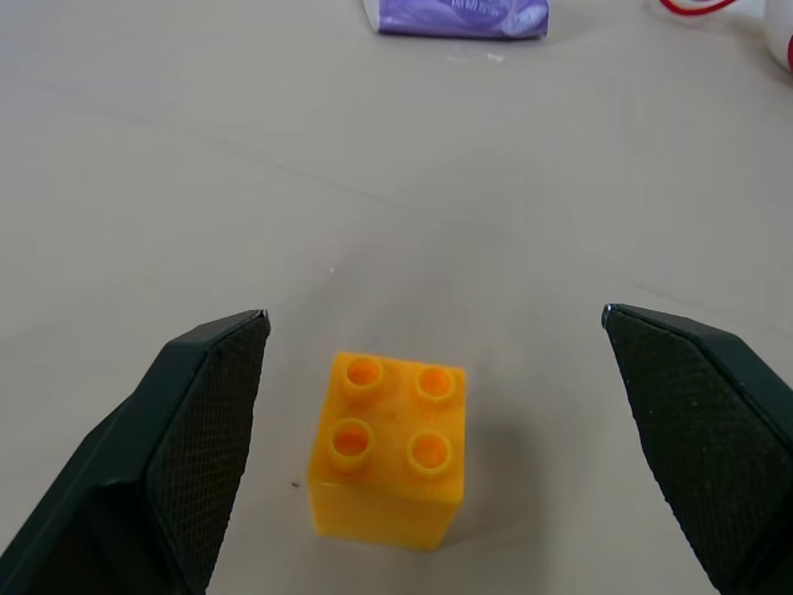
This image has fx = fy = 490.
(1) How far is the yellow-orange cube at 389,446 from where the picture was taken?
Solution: 10.9cm
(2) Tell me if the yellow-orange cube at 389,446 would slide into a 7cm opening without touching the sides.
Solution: yes
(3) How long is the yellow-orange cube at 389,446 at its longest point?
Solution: 4.7cm
